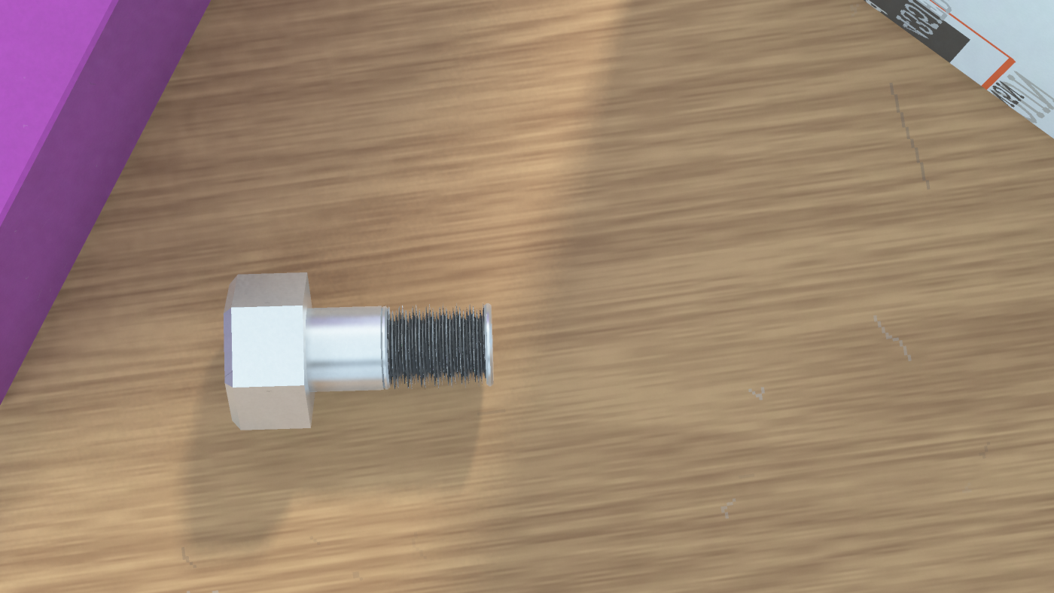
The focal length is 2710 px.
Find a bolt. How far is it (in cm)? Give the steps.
Location: (334, 349)
Edge pixels: (224, 352), (492, 344)
Size in the image = sqrt((492 - 224)^2 + (352 - 344)^2) = 268 px
Actual size: about 4.8 cm
Distance from the camera = focal length * actual size / size in the image = 2710 * 4.8 / 268 = 48.5 cm
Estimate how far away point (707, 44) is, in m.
0.52
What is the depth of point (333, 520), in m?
0.51
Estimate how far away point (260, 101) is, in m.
0.52
